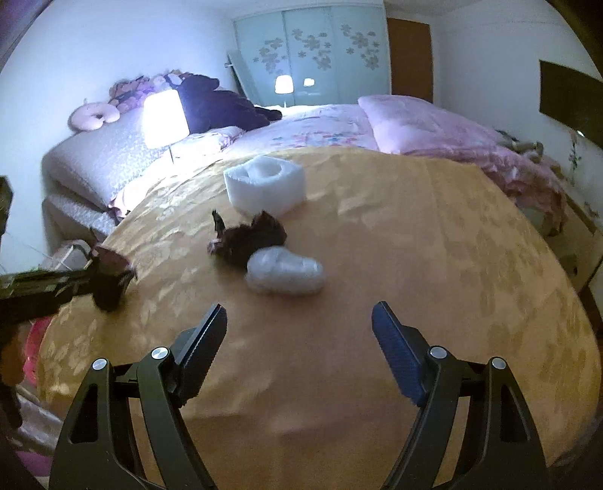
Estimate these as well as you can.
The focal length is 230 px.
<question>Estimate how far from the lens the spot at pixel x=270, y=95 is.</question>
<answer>Around 295.3 centimetres.</answer>
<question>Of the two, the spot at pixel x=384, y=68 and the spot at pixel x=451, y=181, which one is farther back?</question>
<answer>The spot at pixel x=384, y=68.</answer>
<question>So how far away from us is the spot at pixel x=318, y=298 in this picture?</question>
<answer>Around 16.1 centimetres.</answer>
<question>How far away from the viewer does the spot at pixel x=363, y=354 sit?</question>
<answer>Around 12.6 centimetres.</answer>
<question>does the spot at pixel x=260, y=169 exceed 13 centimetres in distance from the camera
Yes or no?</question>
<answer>Yes.</answer>
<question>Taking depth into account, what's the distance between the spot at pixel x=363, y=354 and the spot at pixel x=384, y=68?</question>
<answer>Around 375.5 centimetres.</answer>
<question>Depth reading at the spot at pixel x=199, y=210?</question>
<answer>Around 27.1 centimetres.</answer>
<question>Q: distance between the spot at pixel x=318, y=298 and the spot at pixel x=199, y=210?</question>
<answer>Around 19.6 centimetres.</answer>
